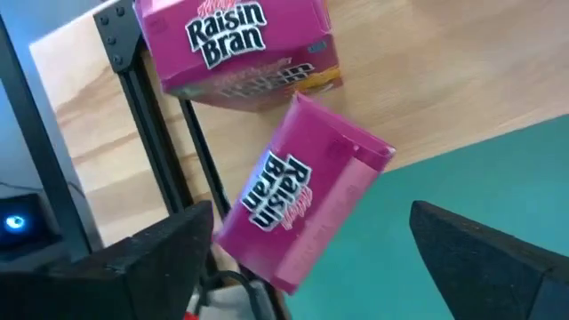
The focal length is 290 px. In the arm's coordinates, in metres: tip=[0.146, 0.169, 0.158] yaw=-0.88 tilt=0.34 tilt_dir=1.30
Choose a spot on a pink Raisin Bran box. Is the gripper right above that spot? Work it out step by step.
Pink Raisin Bran box: at (242, 52)
Going straight down, the gripper lands at: (313, 213)
Offset right in the picture ≈ -0.027 m
Offset up in the picture ≈ 0.060 m
Picture right, in the arm's axes = (cos(yaw), sin(yaw)) = (cos(-0.88), sin(-0.88)) = (0.637, -0.771)
Picture up, in the arm's axes = (-sin(yaw), cos(yaw)) = (0.771, 0.637)
Move = offset right * picture right + offset up * picture up = -0.027 * (0.637, -0.771) + 0.060 * (0.771, 0.637) = (0.029, 0.059) m
New position = tip + move = (0.146, 0.169) + (0.029, 0.059) = (0.175, 0.228) m
Distance to move = sqrt(0.029^2 + 0.059^2) = 0.066 m
Lined up (within 0.02 m)? 0.066 >= 0.02, so no
